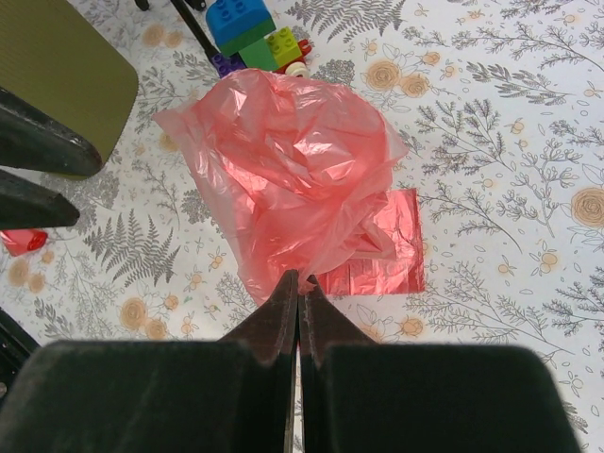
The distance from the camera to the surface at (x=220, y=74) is 16.7 inches.
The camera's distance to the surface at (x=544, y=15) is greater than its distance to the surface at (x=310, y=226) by 10.1 inches.
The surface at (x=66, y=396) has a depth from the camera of 1.2 inches.
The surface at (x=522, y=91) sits 15.5 inches from the camera.
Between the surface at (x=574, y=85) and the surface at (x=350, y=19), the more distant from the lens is the surface at (x=350, y=19).
